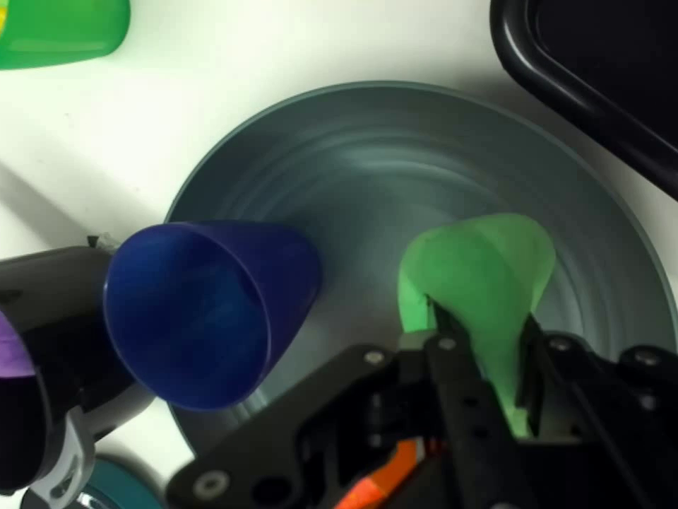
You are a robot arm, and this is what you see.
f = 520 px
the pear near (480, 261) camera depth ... 0.156 m.
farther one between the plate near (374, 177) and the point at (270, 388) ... The point at (270, 388).
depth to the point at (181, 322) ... 0.258 m.
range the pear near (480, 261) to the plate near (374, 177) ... 0.108 m.
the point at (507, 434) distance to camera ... 0.087 m.
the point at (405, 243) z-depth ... 0.258 m.
